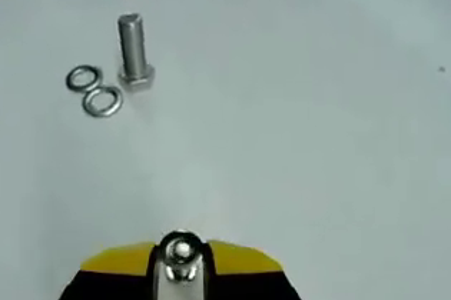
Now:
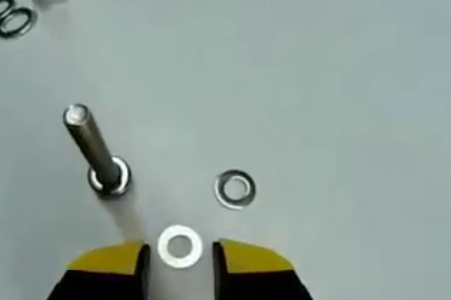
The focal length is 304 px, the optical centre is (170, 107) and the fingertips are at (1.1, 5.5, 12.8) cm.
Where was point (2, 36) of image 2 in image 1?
[87, 111]
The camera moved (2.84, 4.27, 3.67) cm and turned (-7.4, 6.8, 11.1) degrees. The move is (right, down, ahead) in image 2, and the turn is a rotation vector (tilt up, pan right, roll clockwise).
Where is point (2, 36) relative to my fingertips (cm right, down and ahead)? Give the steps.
In image 1: (87, 111)
Lens distortion: too large to triangulate
Estimated depth: about 20.2 cm
Right of the camera: about -12.9 cm
Down from the camera: about -5.5 cm
Offset = (right, down, depth) - fingertips = (-12.9, -5.5, 20.2) - (1.1, 5.5, 12.8) = (-14.0, -11.0, 7.4) cm
If I closed now, would that point be between the fingertips? no
